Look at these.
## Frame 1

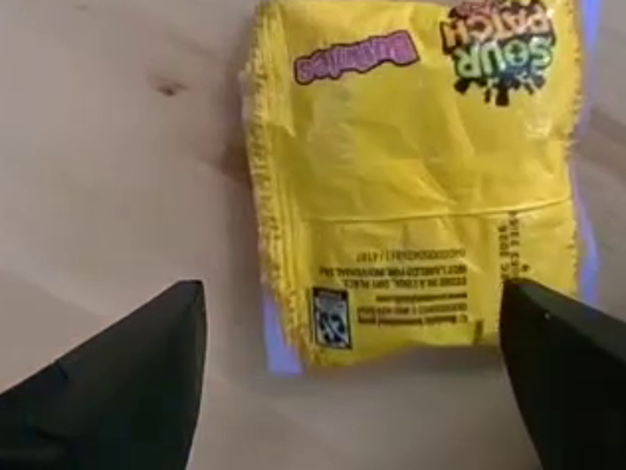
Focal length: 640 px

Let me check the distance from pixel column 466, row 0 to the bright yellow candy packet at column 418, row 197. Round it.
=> 0.04 m
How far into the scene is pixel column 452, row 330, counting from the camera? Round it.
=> 0.13 m
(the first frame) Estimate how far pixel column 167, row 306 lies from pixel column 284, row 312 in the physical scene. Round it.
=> 0.05 m
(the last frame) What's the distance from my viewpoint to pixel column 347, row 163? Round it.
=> 0.13 m
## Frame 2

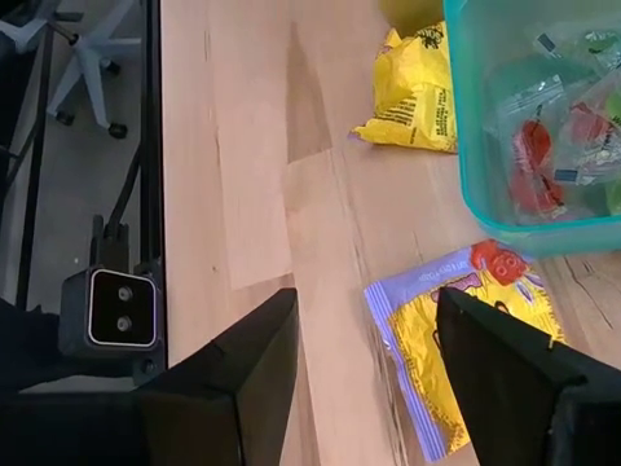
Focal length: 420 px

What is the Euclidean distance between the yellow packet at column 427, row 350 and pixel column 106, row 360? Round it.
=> 0.18 m
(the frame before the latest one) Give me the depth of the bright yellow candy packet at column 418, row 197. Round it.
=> 0.13 m
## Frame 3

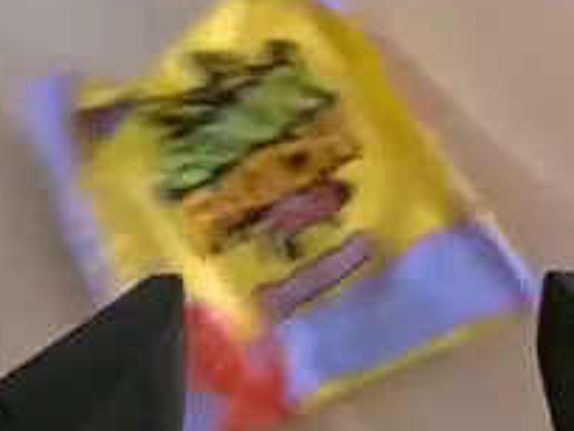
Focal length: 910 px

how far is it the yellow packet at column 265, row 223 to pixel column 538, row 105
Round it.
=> 0.06 m
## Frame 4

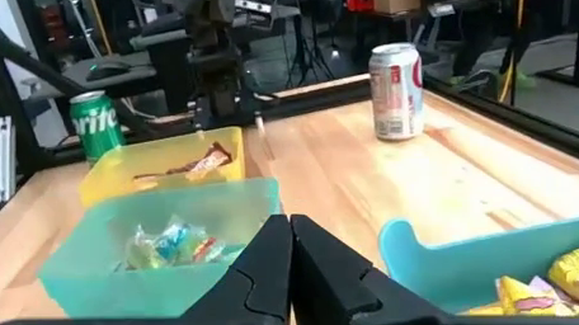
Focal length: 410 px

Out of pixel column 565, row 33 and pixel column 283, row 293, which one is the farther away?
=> pixel column 565, row 33
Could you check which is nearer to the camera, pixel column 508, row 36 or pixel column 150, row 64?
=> pixel column 150, row 64
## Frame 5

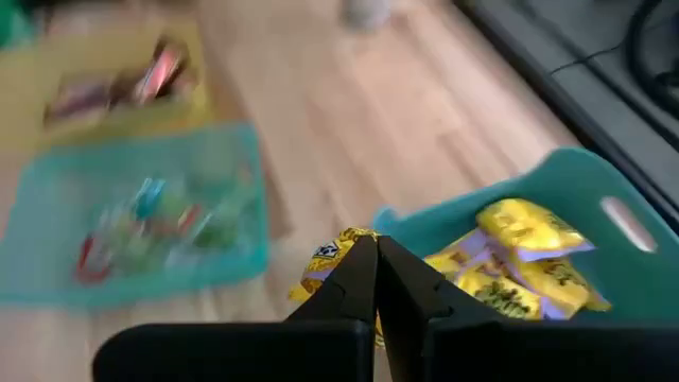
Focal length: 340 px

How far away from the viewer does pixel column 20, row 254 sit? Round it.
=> 0.25 m
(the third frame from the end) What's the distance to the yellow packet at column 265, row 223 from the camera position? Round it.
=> 0.17 m
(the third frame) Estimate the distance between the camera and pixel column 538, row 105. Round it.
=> 0.17 m
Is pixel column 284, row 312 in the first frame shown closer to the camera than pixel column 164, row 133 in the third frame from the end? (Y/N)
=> Y
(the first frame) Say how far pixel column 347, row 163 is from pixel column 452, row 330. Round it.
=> 0.04 m
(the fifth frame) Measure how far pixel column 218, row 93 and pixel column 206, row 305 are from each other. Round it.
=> 0.24 m
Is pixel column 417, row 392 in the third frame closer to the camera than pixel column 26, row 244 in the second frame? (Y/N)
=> Y
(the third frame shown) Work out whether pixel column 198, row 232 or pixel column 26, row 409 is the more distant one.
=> pixel column 198, row 232
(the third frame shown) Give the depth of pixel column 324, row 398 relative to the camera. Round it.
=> 0.17 m
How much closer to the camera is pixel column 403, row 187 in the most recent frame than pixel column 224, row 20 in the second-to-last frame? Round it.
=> 0.17 m
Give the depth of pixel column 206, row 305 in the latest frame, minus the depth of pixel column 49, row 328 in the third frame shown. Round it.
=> 0.10 m
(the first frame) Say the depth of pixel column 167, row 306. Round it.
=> 0.09 m
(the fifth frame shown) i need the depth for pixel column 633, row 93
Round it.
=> 1.56 m
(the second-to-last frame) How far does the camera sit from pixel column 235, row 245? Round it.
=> 0.41 m
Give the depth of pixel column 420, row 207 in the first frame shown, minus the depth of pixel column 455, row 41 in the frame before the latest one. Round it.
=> -2.99 m
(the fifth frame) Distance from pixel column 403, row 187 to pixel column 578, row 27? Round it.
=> 2.04 m
